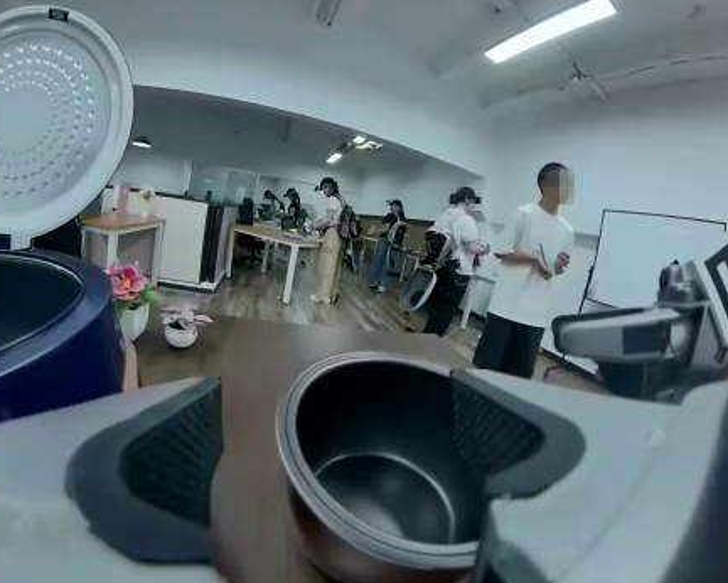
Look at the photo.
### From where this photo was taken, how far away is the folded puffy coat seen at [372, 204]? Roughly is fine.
I can't tell, because I don't see any folded puffy coat.

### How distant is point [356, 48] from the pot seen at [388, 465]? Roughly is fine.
distance from the pot seen at [388, 465] to point [356, 48] is roughly 3.5m

